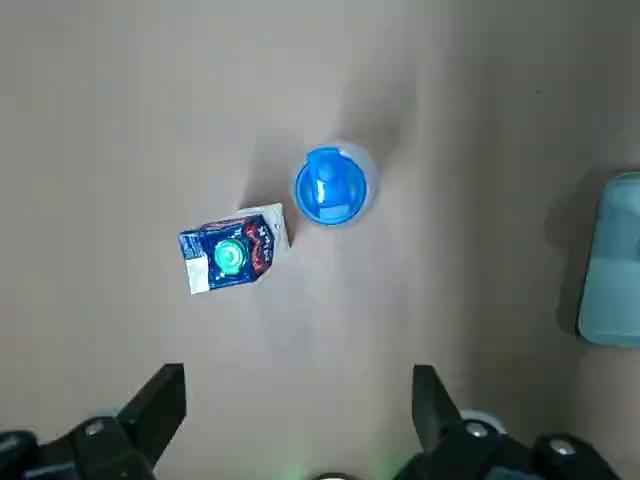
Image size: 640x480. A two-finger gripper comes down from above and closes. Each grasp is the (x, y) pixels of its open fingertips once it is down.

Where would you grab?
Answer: [[213, 216], [238, 287]]

